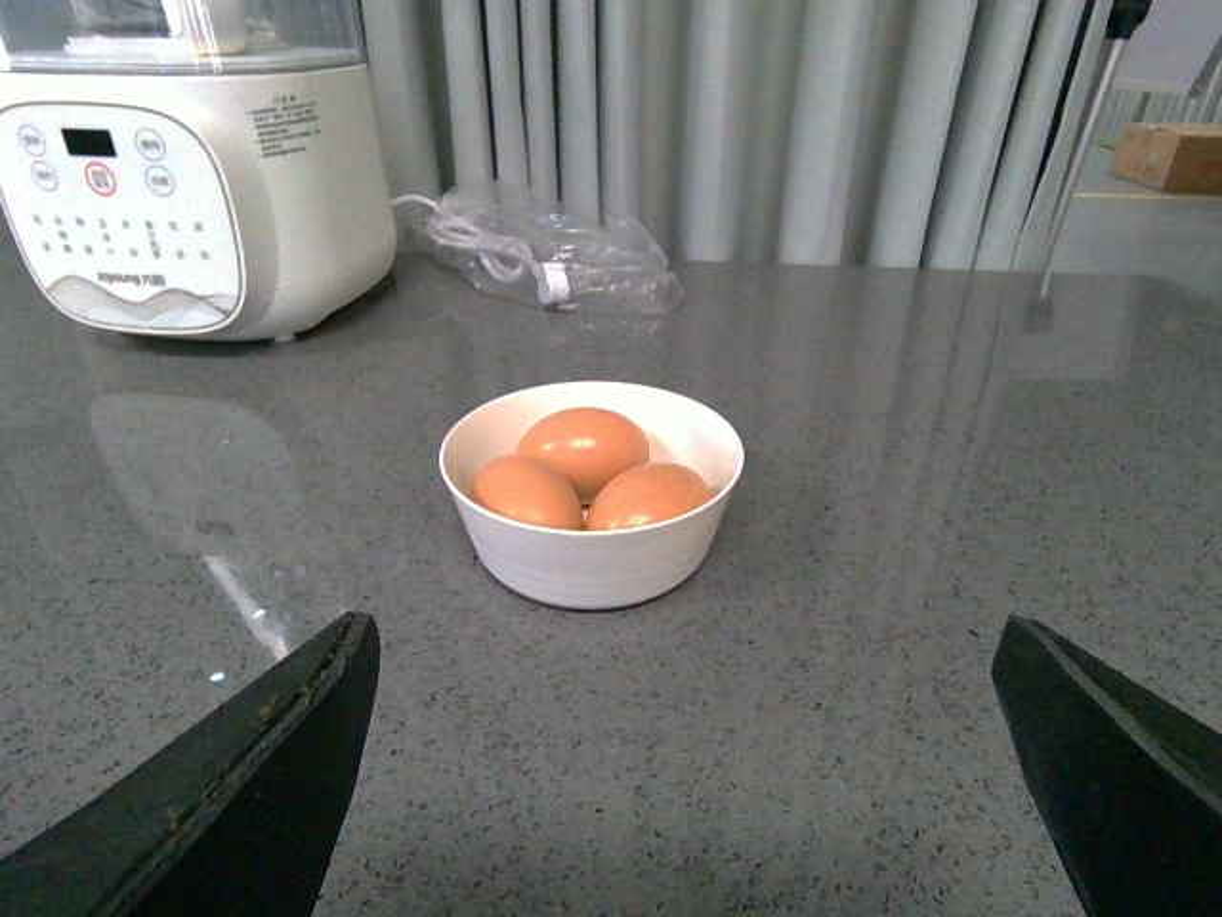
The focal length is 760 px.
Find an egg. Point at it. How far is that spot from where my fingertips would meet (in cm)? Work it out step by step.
Where the fingertips would meet: at (672, 639), depth ≈ 10.0 cm
Egg: at (655, 491), depth ≈ 27.9 cm
Forward = object depth − fingertip depth = 27.9 − 10.0 = 17.9 cm
Right of the fingertips ≈ 0.8 cm
Down from the fingertips ≈ -1.4 cm
Total distance = √(forward² + right² + down²) = √(17.9² + 0.8² + (-1.4)²) = 18.0 cm
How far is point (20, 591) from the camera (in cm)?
29.4
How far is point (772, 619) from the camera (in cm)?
28.3
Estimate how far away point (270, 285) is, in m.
0.469
